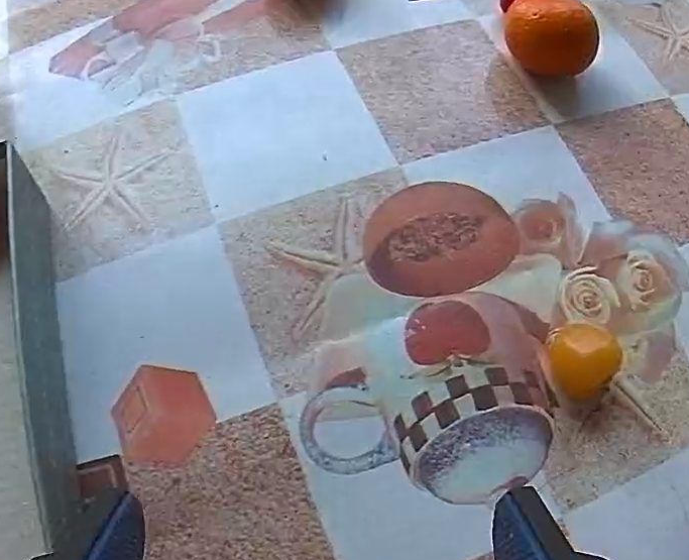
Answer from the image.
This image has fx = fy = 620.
Input: depth of the surface at [267, 150]
Answer in centimetres.
Output: 21.7
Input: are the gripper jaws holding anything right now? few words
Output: No, they're empty.
Input: Which is nearer in depth, the spot at [35, 351] or the surface at [136, 227]?
Output: spot at [35, 351]
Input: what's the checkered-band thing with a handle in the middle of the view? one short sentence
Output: It's a picture of a mug printed on the table covering.
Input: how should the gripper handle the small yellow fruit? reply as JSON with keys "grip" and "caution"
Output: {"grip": "light, closing slowly from both sides", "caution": "it's round and may roll or get squashed"}
Input: which one closer to camera, the surface at [575, 208] or the surface at [626, 415]?
Output: surface at [626, 415]
